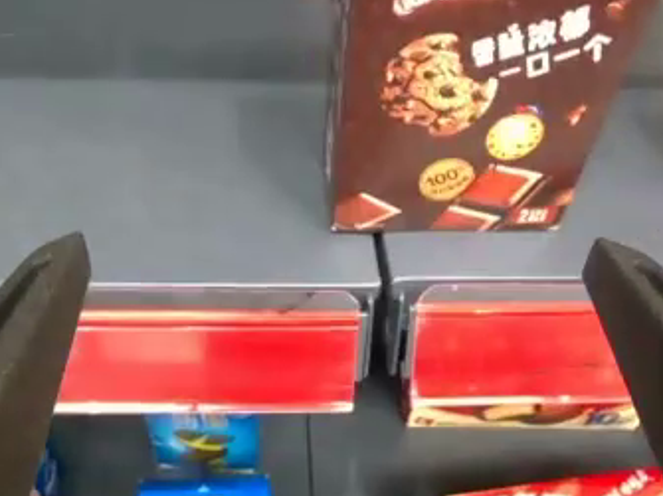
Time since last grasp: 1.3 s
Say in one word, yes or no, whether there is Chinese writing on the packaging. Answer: Yes
In the actual world, the brown cookie box at (487, 70) is how far from the red-edged shelf at (161, 344)? (in cm) Digits only. Answer: 14.1
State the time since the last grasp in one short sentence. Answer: The time since the last grasp is 1.3 s.
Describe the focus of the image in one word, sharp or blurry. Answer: Blurry
I want the one farther from the camera, the red-edged shelf at (161, 344) or the spot at pixel (230, 36). Answer: spot at pixel (230, 36)
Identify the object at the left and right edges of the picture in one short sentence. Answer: They are the dark fingers of a gripper.
